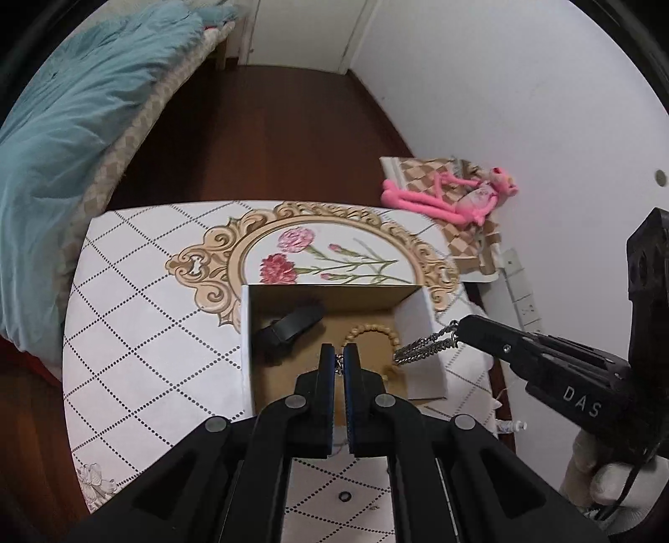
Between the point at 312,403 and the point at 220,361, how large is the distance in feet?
0.622

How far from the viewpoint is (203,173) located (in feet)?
2.805

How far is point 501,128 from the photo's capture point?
25.83 inches

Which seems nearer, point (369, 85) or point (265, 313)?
point (265, 313)

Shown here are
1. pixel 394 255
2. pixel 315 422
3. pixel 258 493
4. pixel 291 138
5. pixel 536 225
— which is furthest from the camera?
pixel 291 138

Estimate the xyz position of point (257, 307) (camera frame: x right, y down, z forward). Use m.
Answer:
(-0.076, 0.023, 0.238)

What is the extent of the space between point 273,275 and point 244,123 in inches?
46.57

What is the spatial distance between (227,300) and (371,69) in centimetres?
198.0

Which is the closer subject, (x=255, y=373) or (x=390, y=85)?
(x=255, y=373)

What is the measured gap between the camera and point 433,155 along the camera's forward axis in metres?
1.035

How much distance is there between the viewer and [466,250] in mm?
743

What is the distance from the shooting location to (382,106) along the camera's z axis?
53.55 inches

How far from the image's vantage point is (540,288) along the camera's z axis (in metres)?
0.625

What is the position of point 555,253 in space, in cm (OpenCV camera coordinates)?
(66.3, -9.1, 56.2)

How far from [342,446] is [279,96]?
1.718 metres

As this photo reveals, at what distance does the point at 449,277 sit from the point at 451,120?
36.83 inches

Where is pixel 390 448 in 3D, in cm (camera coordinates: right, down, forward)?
(1.6, 4.9, 6.4)

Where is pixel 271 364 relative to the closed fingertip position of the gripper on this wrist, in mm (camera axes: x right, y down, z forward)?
(-65, 46, 112)

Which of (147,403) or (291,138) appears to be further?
(291,138)

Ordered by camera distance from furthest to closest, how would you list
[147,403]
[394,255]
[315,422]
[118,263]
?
[394,255] > [118,263] > [147,403] > [315,422]

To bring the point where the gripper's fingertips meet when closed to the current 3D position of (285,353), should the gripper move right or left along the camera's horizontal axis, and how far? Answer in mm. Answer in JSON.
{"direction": "left", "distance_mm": 52}

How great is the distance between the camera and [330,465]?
21.5 cm

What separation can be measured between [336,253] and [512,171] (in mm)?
776

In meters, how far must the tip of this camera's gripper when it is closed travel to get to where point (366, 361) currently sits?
0.155

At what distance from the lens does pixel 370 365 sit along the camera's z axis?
0.272m

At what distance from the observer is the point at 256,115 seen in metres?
1.107

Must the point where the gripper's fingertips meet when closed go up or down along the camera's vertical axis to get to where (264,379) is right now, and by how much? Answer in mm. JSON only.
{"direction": "down", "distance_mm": 60}
